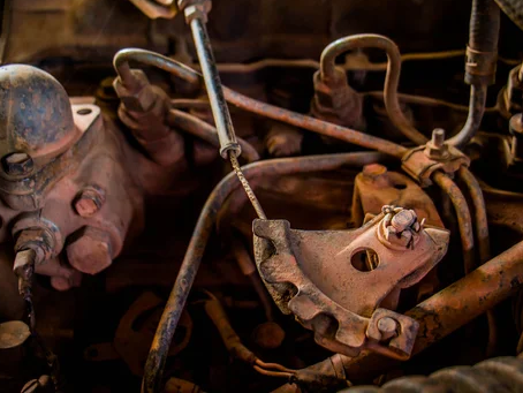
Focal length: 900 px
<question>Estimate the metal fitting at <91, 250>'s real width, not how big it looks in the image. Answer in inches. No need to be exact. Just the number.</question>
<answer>1</answer>
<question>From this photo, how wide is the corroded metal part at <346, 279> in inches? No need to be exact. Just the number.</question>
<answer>3</answer>
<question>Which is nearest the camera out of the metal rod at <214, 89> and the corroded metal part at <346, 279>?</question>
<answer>corroded metal part</answer>
